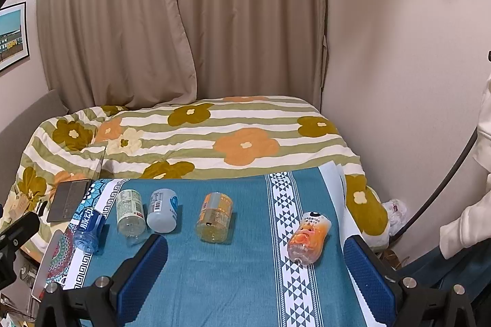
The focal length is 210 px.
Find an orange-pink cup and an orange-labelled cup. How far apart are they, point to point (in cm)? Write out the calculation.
Orange-pink cup: at (308, 237), depth ≈ 32.3 cm
Orange-labelled cup: at (214, 217), depth ≈ 35.9 cm
Offset in the image plane ≈ 16.1 cm
Depth offset = 35.9 − 32.3 = 3.6 cm
Total distance = √(offset in the image plane² + depth offset²) = √(16.1² + 3.6²) = 16.5 cm
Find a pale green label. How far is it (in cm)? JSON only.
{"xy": [129, 213], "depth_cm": 35.6}
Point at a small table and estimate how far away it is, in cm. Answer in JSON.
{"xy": [219, 286], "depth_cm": 31.8}
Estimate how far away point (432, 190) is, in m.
0.550
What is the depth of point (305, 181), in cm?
50.3
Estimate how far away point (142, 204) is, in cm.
41.4
